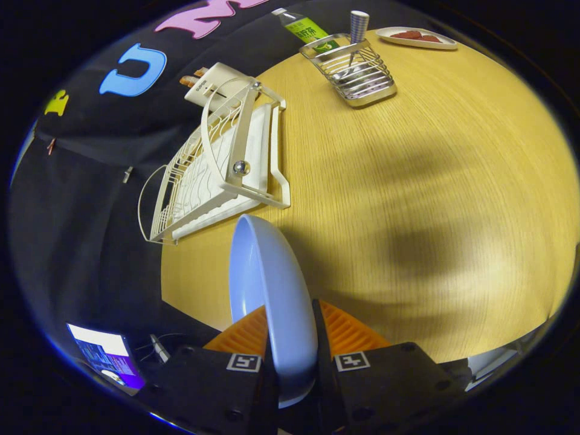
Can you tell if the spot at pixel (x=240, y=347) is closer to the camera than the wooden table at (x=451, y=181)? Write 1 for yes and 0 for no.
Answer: 1
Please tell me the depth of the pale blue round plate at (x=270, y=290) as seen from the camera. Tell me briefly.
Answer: 3.6 in or so.
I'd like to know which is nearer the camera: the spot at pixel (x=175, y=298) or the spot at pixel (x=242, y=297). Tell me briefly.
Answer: The spot at pixel (x=242, y=297) sits closer.
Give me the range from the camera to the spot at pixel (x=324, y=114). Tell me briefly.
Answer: The depth is 9.5 in.
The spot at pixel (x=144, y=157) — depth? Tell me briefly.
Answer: 32.1 in from the camera.
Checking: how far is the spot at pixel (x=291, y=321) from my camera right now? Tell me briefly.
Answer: Maybe 3.2 in.
